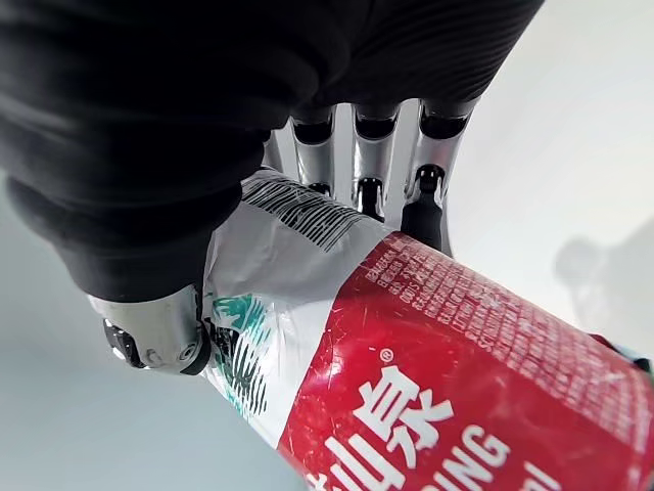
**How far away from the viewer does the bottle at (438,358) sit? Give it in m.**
0.073 m

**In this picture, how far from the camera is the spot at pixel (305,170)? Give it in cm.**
17.7 cm

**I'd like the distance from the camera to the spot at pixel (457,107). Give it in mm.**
104 mm

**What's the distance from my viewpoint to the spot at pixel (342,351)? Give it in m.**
0.079 m

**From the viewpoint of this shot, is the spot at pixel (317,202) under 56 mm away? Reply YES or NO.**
NO

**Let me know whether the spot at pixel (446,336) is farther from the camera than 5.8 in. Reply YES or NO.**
NO

